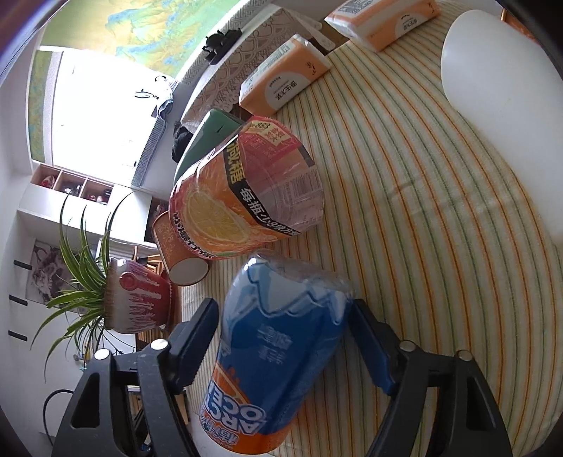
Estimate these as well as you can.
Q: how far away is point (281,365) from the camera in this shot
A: 8.3cm
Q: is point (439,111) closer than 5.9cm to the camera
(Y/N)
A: N
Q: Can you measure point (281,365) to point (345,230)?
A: 9.3cm
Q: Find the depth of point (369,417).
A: 9.2cm
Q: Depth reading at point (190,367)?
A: 7.3cm
